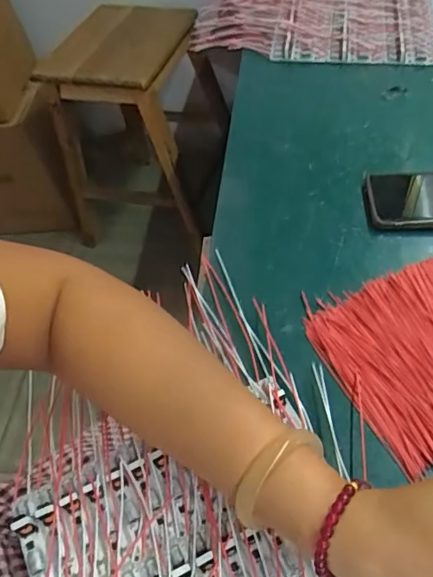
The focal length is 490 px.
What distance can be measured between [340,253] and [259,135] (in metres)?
0.20

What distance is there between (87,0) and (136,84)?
17.88 inches

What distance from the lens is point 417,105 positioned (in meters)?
0.58

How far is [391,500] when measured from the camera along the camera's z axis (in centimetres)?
19.9

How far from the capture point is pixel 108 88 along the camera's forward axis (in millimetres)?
1153

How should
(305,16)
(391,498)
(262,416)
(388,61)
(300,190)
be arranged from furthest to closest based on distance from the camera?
1. (305,16)
2. (388,61)
3. (300,190)
4. (262,416)
5. (391,498)

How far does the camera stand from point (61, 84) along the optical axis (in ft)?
3.89

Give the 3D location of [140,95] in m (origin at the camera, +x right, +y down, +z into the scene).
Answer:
(-0.144, -0.397, 1.152)

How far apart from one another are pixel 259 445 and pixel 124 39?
1158 mm

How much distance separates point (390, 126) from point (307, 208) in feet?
0.58

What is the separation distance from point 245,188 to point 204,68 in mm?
1061

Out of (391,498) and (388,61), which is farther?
(388,61)

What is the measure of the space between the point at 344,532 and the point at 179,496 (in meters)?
0.14

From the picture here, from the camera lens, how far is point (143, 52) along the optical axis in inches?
45.55

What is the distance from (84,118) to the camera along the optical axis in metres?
1.66

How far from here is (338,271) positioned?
42.6 cm

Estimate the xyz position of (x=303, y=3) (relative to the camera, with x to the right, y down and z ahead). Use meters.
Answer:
(0.131, -0.389, 0.732)

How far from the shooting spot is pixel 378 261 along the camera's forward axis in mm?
432

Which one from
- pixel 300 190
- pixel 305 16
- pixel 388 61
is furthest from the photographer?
pixel 305 16

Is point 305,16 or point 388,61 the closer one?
point 388,61

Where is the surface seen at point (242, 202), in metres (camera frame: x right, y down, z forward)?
(0.030, -0.080, 0.501)

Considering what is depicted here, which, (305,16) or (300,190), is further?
(305,16)

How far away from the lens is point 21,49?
141.8 cm
